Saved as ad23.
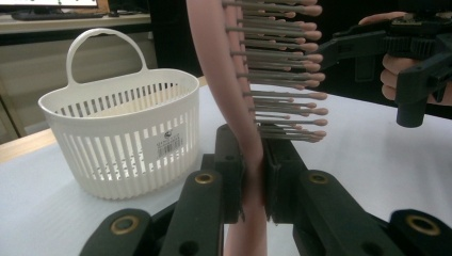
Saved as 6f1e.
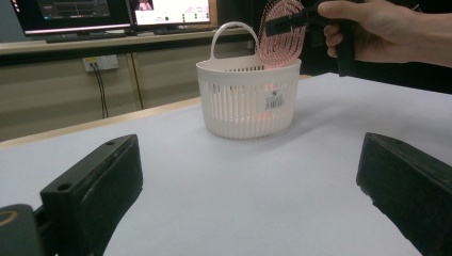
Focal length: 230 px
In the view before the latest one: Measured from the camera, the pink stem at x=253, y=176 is 8.3 cm away.
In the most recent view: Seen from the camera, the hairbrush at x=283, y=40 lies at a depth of 35.9 cm.
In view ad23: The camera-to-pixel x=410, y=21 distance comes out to 20.8 cm.
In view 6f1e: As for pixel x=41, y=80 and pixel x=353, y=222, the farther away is pixel x=41, y=80.
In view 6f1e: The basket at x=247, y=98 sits 30.5 cm from the camera.
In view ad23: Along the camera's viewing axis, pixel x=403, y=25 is 20.4 cm out.
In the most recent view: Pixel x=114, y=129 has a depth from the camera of 38.5 cm.
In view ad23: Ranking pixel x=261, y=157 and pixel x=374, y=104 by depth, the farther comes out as pixel x=374, y=104.
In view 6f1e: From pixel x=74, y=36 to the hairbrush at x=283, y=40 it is 155.8 cm.
